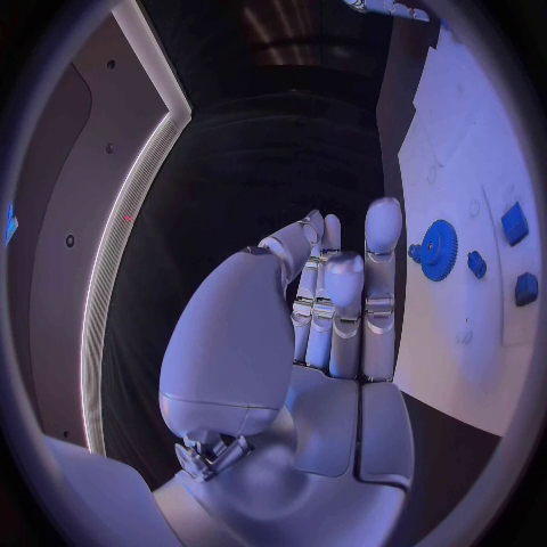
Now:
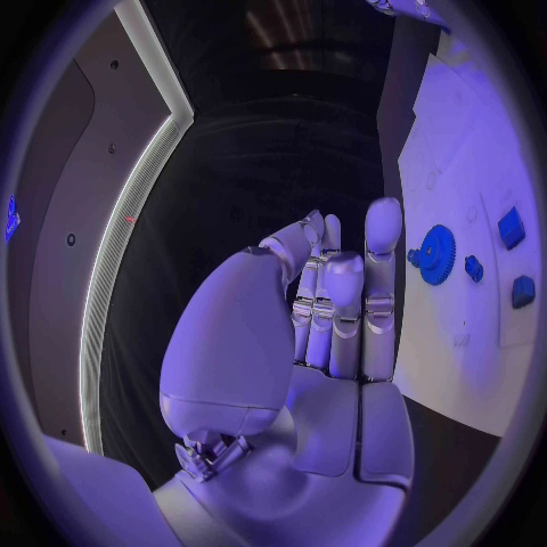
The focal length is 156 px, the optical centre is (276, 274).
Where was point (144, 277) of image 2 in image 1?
[143, 276]
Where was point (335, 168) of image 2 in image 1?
[334, 163]
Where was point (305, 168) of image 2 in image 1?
[305, 164]
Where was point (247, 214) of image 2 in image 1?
[246, 211]
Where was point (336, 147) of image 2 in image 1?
[335, 143]
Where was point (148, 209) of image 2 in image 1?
[147, 208]
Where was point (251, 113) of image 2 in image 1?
[249, 110]
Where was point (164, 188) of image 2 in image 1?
[163, 187]
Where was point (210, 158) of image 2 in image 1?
[208, 156]
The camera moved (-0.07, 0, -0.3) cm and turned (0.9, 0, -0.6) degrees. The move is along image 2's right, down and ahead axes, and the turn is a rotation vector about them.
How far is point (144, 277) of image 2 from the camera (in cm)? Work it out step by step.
Same point in image 1: (143, 276)
Lens distortion: too large to triangulate
Depth: about 83.1 cm
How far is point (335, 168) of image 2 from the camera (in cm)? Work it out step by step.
Same point in image 1: (334, 163)
Lens distortion: too large to triangulate
Depth: about 70.2 cm
